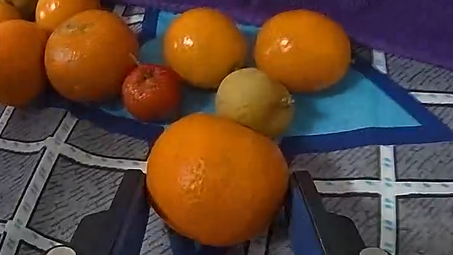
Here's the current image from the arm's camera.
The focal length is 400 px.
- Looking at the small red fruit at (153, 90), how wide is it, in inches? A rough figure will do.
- 1in, roughly.
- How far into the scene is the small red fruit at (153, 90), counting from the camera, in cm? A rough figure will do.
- I'd say 15cm.
